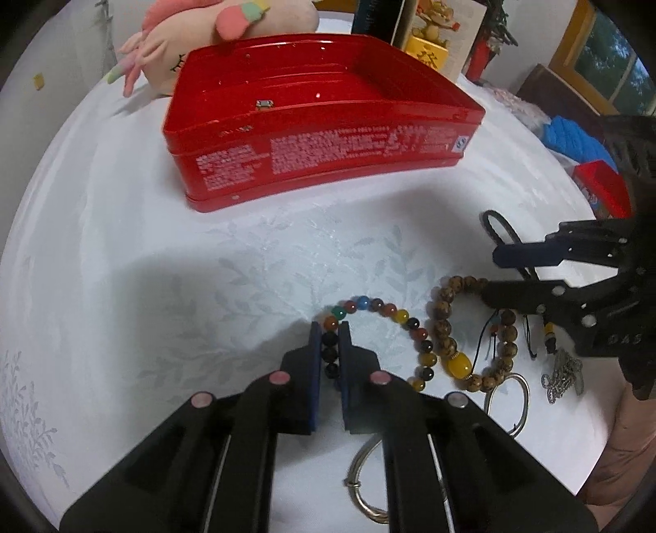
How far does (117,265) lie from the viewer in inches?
5.20

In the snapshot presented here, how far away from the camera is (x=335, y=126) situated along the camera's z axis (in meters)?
0.14

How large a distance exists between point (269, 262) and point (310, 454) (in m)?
0.11

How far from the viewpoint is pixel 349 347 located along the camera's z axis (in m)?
0.10

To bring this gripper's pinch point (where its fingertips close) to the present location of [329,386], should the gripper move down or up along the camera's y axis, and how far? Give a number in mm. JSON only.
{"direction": "down", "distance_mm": 25}

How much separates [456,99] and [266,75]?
0.24m

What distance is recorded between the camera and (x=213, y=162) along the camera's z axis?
125mm

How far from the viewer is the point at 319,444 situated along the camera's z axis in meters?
0.11

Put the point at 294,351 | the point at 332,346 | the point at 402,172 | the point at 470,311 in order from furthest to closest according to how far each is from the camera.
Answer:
the point at 402,172, the point at 470,311, the point at 332,346, the point at 294,351

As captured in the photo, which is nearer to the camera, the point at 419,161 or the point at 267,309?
the point at 267,309

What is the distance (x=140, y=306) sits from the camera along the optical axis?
12.4 centimetres

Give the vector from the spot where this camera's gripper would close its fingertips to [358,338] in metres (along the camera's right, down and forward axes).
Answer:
(0.016, 0.002, 0.001)

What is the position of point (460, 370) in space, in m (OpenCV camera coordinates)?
(0.075, 0.057, 0.122)

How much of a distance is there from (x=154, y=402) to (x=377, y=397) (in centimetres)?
12.2

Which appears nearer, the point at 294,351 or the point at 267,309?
the point at 294,351

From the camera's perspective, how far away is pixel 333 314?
135 mm

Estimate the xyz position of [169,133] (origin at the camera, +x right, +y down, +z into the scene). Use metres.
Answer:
(-0.083, -0.071, 0.097)

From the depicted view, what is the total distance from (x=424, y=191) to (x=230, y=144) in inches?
5.87

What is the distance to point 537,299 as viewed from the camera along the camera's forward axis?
3.87 inches

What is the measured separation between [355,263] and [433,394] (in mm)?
91

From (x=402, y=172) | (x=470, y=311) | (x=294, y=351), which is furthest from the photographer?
(x=402, y=172)

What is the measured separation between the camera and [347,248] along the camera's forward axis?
0.511ft

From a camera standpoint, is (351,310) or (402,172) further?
(402,172)

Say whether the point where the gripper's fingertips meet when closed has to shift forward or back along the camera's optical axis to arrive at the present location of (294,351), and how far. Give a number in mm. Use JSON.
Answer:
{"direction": "back", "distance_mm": 31}

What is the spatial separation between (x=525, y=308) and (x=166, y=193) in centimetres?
25.4

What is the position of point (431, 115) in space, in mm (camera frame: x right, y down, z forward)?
(73, -111, 145)

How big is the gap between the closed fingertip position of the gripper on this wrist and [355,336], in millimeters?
15
